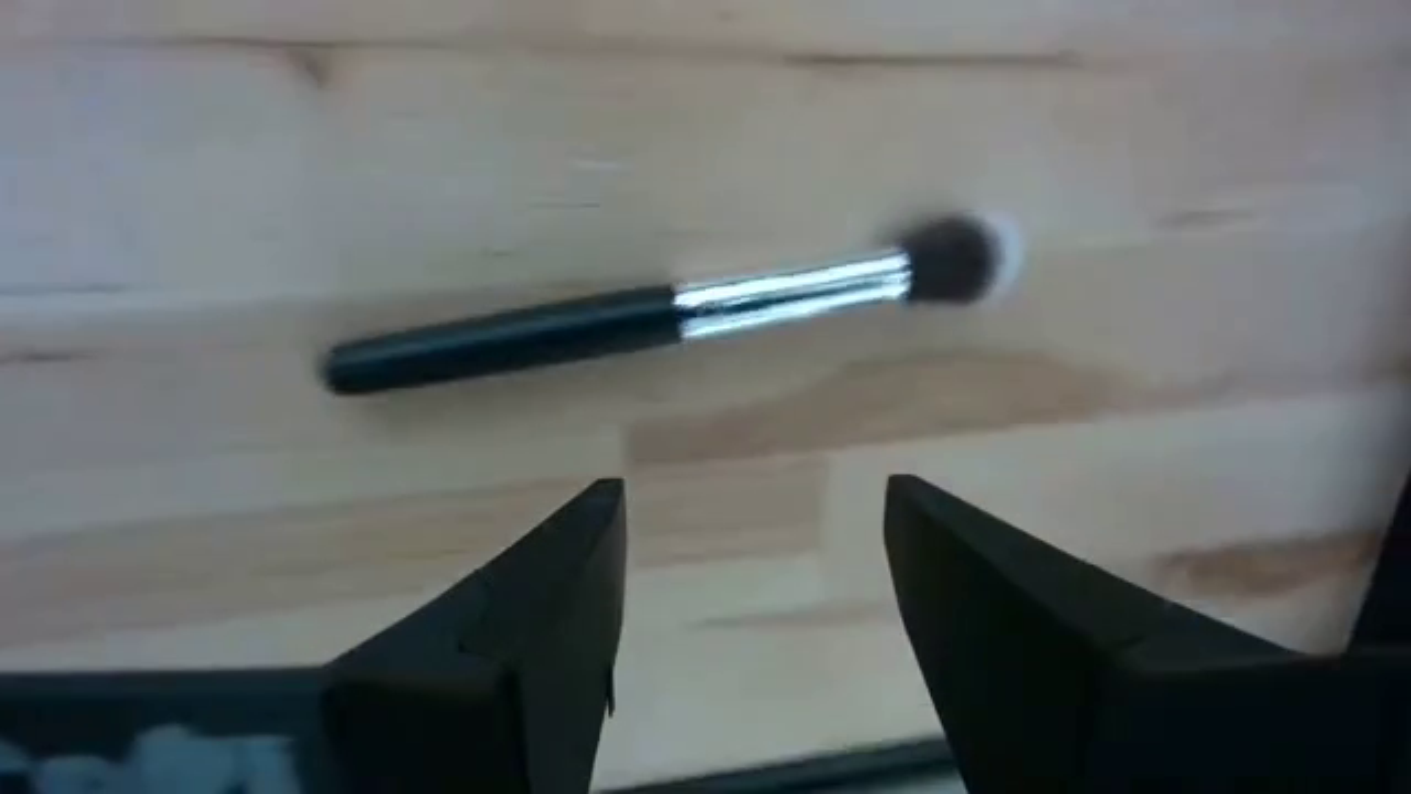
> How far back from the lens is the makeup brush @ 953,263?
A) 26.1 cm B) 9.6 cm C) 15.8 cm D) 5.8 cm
C)
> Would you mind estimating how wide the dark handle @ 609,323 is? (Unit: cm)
1.2 cm.
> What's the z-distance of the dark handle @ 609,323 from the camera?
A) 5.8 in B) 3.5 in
A)
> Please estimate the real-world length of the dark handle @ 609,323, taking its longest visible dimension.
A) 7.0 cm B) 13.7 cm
A)
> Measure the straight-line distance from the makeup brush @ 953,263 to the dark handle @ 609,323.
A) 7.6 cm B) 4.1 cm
A)
